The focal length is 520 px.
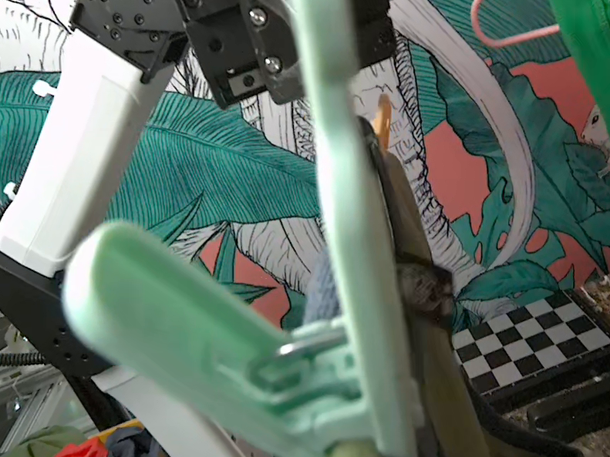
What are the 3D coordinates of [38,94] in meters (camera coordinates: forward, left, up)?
(0.692, 0.336, 0.162)

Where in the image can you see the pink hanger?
(509,41)

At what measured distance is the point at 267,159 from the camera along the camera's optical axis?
74.3 centimetres

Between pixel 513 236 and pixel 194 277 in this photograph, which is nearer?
pixel 194 277

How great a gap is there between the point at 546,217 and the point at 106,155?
691 millimetres

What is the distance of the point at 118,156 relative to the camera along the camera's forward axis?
14.74 inches

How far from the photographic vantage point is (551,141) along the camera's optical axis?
76.3cm

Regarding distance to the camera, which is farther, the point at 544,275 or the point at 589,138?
the point at 544,275

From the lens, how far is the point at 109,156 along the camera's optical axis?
0.370 metres

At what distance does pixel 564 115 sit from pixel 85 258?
82.0cm

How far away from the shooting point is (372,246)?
0.066 m

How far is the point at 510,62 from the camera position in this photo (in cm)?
71.3

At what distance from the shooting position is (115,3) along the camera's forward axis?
312 millimetres

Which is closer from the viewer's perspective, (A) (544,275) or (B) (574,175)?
(B) (574,175)

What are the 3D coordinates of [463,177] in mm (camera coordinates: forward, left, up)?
(774, -246, 74)

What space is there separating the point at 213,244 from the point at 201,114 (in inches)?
7.18

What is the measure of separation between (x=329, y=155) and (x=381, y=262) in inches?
0.57

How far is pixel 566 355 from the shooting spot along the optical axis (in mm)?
667
